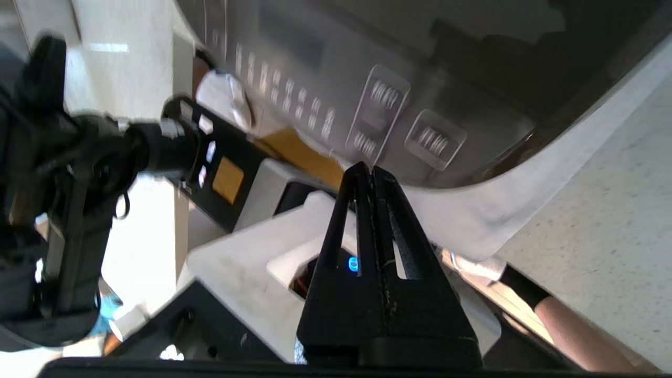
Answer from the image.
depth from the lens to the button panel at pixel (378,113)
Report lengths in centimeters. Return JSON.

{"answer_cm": 15.3}

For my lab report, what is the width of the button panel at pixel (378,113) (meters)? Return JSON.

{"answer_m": 0.019}

